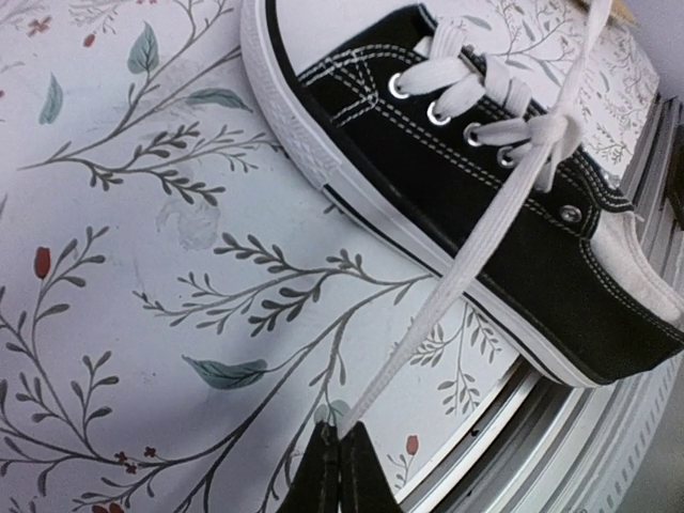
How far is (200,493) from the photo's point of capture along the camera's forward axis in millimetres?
102

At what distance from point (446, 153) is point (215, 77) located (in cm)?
9.8

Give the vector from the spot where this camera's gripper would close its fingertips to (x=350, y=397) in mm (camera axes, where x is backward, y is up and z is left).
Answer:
(-33, -1, -4)

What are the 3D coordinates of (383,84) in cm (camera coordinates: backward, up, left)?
(-11.3, 5.6, -1.5)

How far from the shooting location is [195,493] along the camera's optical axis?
0.101 metres

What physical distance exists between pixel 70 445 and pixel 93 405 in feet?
0.063

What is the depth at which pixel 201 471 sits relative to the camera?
0.104m

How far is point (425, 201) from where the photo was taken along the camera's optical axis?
0.119 m

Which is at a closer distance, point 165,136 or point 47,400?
point 47,400

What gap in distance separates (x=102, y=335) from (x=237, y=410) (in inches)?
2.10

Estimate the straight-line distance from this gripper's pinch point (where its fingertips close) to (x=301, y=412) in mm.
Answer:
30

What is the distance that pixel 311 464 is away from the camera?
0.231ft

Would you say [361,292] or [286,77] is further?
[361,292]

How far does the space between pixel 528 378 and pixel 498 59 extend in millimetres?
191

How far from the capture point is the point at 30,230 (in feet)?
0.328

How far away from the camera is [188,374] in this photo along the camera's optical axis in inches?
4.35

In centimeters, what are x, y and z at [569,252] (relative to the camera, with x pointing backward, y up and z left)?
(-13.2, -0.1, -9.7)

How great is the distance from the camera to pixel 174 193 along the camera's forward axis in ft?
0.396

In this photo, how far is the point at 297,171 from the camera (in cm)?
13.7

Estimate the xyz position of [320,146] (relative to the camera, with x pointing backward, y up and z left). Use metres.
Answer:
(-0.116, 0.034, 0.006)

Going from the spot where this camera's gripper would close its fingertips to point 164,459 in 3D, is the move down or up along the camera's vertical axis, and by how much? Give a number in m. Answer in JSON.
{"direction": "down", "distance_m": 0.019}

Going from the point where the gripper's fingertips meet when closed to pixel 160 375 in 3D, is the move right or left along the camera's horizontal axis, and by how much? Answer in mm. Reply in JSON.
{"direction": "left", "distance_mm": 60}

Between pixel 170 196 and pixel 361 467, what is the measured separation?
10.6 cm

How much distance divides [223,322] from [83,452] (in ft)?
0.237

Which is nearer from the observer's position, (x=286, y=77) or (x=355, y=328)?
(x=286, y=77)
